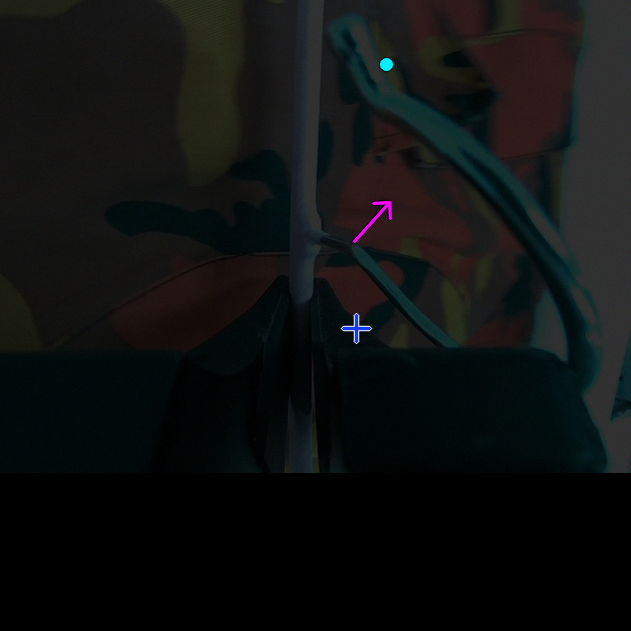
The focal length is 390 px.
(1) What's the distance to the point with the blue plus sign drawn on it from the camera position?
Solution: 0.091 meters
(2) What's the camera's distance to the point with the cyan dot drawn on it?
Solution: 0.175 meters
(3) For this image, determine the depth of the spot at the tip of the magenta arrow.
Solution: 0.189 meters
